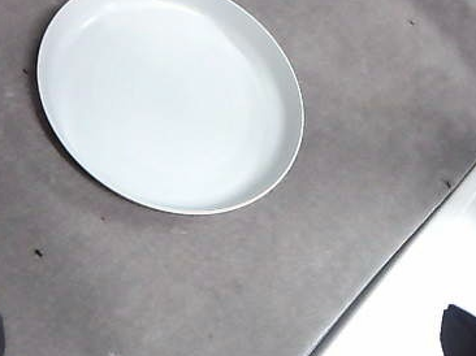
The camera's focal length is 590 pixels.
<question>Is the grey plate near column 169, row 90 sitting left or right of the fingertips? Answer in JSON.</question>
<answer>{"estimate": "left"}</answer>
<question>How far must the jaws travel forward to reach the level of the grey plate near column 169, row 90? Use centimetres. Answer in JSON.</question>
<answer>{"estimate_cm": 30.8}</answer>
